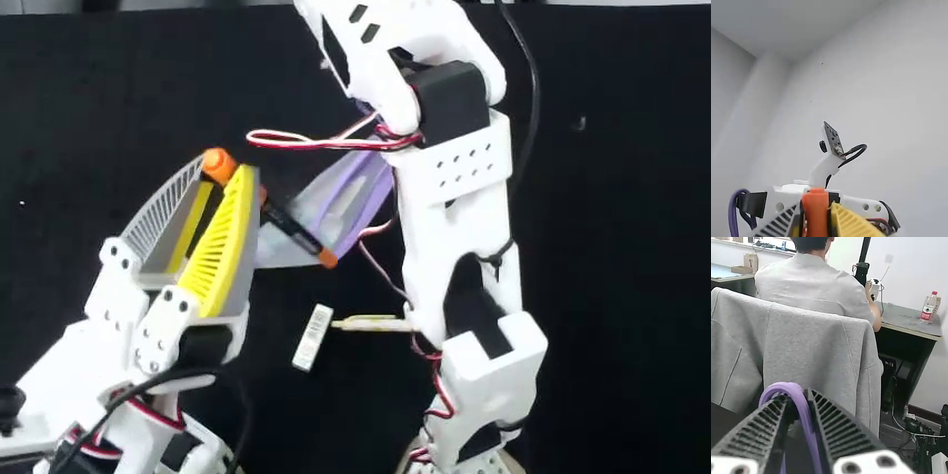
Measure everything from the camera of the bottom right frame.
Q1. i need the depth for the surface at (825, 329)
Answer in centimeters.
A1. Looks like 48.4 centimeters.

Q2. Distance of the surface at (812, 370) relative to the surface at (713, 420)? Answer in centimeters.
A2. Around 24.2 centimeters, point to point.

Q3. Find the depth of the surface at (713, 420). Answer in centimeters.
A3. The camera is 47.7 centimeters from the surface at (713, 420).

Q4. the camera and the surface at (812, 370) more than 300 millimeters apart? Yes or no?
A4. Yes

